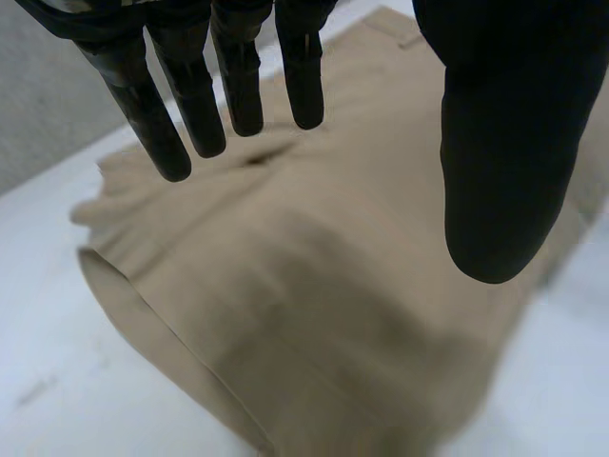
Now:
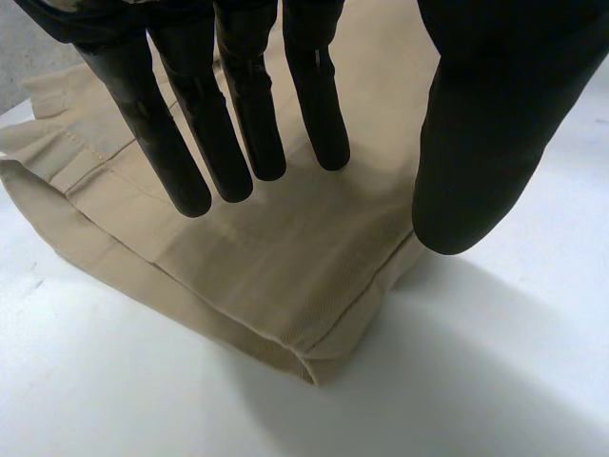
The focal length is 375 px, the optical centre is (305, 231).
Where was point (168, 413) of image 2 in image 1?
out of view
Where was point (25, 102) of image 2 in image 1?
[82, 152]
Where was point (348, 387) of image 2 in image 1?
out of view
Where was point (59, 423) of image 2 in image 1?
out of view
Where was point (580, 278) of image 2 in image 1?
out of view
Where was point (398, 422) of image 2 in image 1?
out of view
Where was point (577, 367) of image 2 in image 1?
out of view
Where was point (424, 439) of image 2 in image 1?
out of view
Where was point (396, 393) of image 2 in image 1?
out of view
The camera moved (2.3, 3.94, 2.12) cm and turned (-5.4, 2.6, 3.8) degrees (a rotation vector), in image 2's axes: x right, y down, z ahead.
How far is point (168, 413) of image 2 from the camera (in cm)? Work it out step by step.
Same point in image 1: out of view, so can't triangulate
Depth by eye ≈ 26.7 cm
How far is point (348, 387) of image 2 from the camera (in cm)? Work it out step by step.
Same point in image 1: out of view, so can't triangulate
Depth by eye ≈ 26.0 cm
